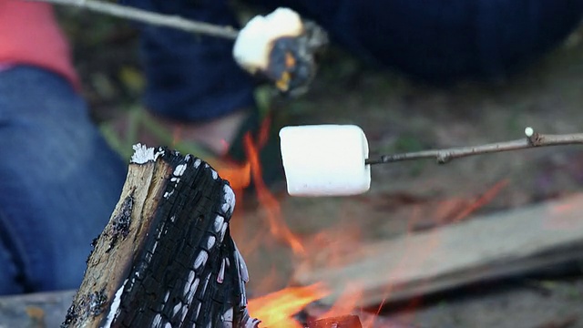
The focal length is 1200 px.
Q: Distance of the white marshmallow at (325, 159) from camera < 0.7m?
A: Yes.
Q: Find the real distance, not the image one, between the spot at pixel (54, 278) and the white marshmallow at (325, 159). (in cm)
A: 21.9
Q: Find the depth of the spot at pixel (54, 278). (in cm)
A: 63.8
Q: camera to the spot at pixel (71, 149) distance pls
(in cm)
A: 68.5
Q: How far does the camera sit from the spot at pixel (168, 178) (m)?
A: 0.474
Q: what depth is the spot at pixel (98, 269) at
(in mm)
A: 470
